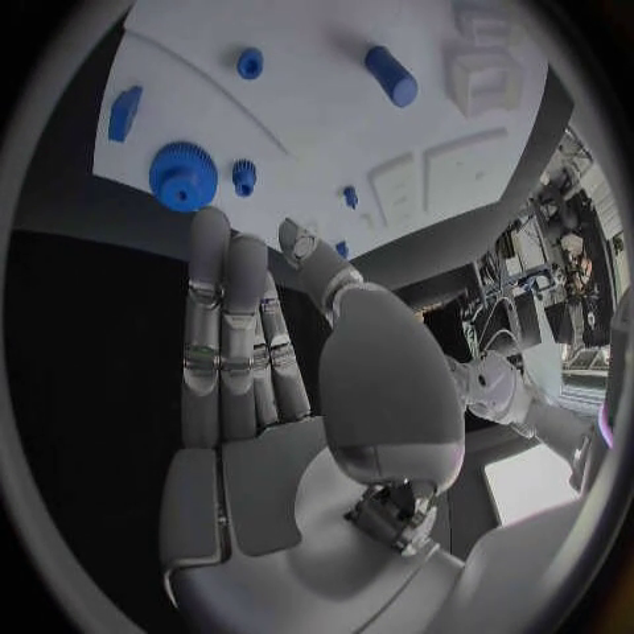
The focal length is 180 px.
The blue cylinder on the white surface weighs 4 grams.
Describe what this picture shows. A grey robotic hand is held open near a white surface with several blue parts on it, with a cluttered room visible off to the right.
camera distance: the surface at [168, 227] less than the big blue gear at [184, 175]? no
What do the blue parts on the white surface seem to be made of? Plastic
How far away does the small gear at [245, 175] sit from the point where this was shot? No need to be exact. 12 cm
Depth estimate for the surface at [211, 175], please. No need to be exact. 11 cm
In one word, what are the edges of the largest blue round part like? Toothed
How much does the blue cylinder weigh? 4 grams
